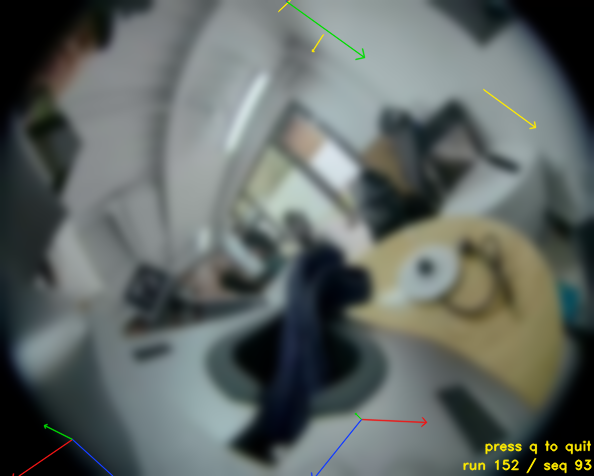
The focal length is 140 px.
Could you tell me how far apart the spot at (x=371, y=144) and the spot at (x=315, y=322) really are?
7.6 ft.
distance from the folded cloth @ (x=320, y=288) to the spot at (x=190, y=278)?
15.0 ft.
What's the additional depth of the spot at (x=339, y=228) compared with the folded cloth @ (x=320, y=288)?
7.8 ft.
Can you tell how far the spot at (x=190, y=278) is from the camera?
10.7 ft.
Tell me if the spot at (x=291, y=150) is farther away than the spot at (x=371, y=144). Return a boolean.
True
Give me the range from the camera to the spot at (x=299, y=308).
0.3 ft.
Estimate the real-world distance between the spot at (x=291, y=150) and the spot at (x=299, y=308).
9.9 ft.
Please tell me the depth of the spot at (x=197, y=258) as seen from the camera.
12.1 ft.
